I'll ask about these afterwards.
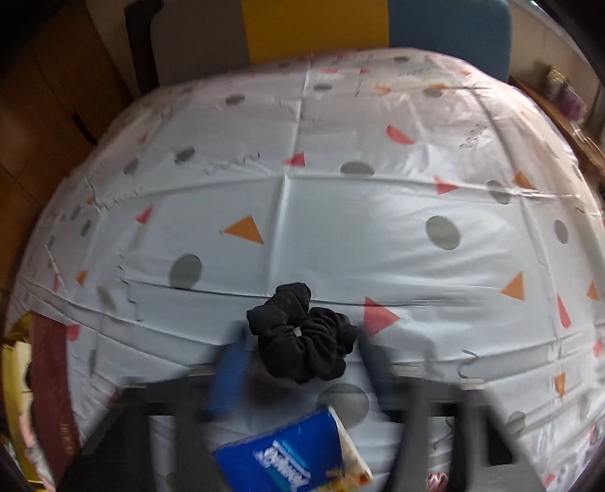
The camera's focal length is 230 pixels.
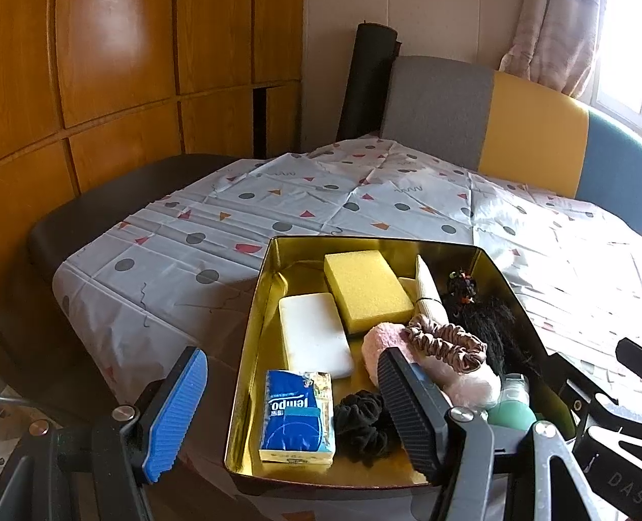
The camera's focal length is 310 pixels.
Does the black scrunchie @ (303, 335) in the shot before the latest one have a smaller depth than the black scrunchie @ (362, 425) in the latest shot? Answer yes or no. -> Yes
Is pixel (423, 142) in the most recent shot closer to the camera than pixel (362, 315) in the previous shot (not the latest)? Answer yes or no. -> No
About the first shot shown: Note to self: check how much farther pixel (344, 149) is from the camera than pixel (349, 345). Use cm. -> 10.0 cm
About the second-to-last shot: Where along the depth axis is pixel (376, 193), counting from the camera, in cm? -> 17.5 cm
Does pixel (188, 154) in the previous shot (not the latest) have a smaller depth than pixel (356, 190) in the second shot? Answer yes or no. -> Yes
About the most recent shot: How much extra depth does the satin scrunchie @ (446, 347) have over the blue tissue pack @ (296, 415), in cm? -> 3.2 cm
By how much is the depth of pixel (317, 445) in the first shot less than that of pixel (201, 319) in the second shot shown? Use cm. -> 22.4 cm
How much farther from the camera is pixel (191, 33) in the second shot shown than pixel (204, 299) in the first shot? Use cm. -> 56.3 cm
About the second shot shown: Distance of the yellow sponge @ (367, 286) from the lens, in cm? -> 31.9 cm
